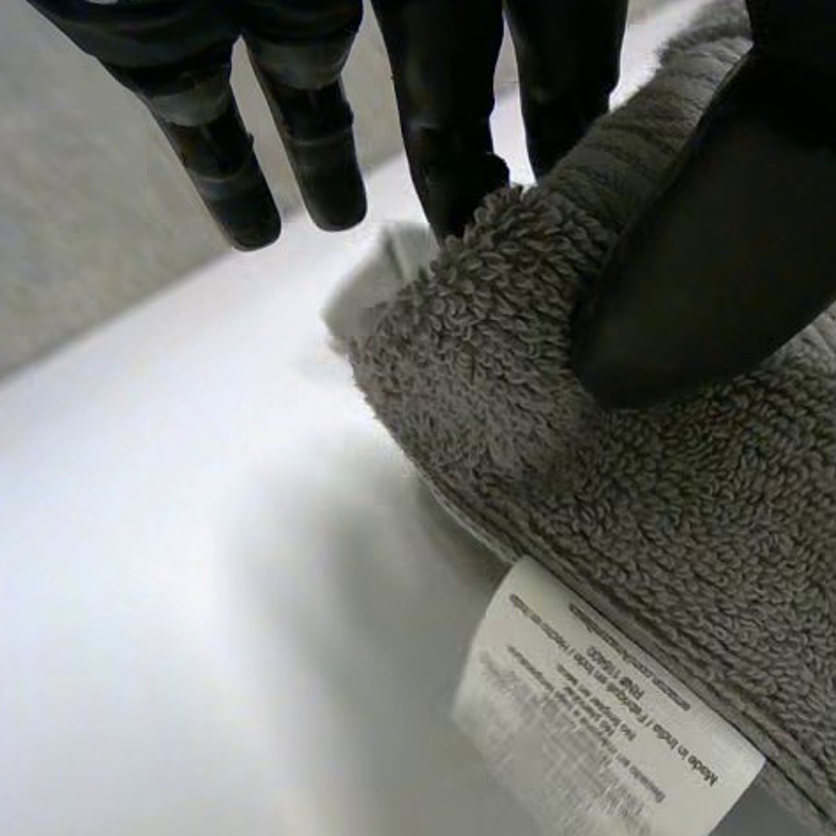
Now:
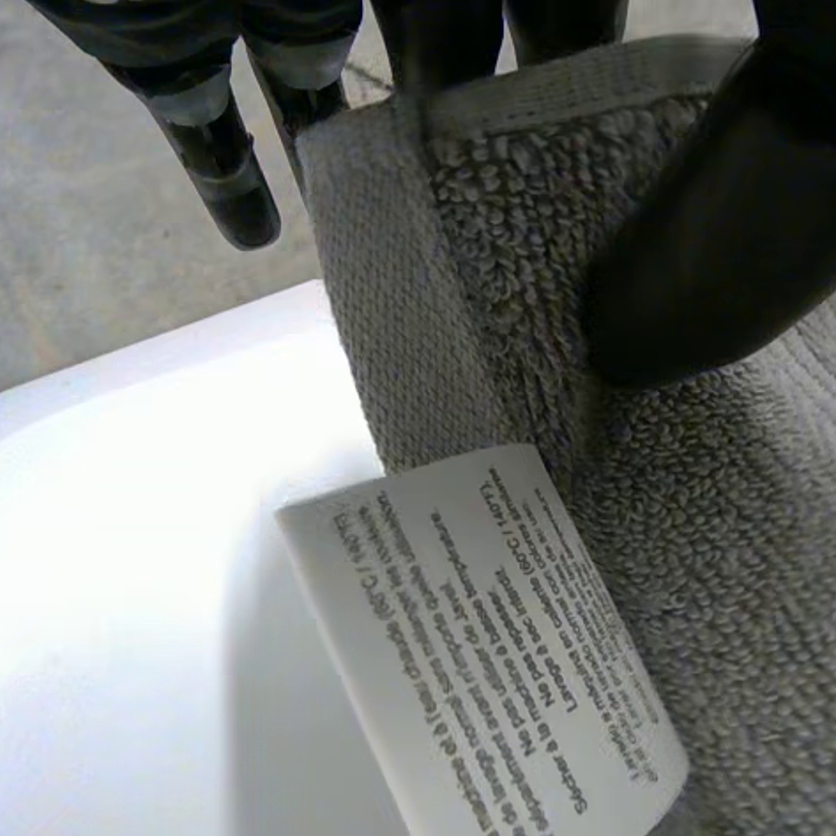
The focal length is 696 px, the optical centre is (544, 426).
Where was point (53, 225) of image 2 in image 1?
out of view
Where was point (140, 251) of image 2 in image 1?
out of view
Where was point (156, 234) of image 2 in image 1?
out of view
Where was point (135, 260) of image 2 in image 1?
out of view
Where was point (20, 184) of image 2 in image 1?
out of view
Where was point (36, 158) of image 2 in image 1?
out of view
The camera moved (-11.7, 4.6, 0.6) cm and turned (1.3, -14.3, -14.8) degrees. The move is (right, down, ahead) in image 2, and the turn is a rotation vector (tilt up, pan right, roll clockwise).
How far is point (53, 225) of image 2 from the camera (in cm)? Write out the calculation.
Match in image 1: out of view, so can't triangulate
Depth by eye: about 48.5 cm
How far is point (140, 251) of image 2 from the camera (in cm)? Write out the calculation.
Match in image 1: out of view, so can't triangulate
Depth by eye: about 51.1 cm
